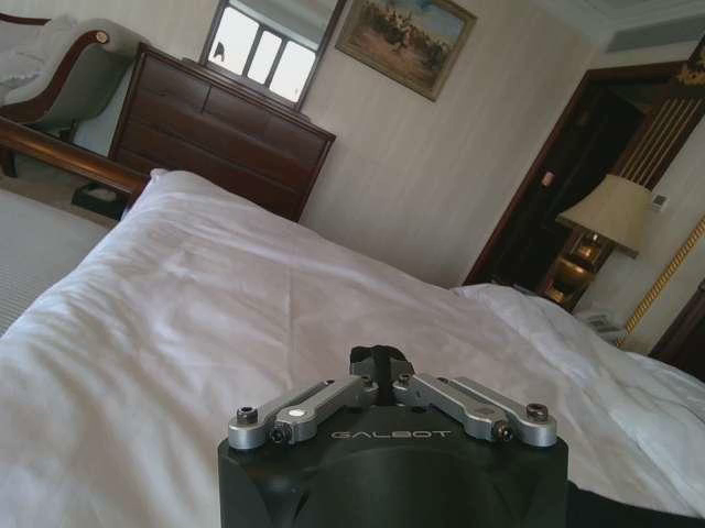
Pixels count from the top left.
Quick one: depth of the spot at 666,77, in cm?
253 cm or so.

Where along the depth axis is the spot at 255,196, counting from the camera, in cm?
Maybe 265 cm.

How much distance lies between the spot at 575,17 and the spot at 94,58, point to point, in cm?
~309 cm

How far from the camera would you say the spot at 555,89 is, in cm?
Close to 322 cm.

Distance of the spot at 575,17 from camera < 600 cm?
Yes.

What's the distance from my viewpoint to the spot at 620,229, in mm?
That's 2085 mm.

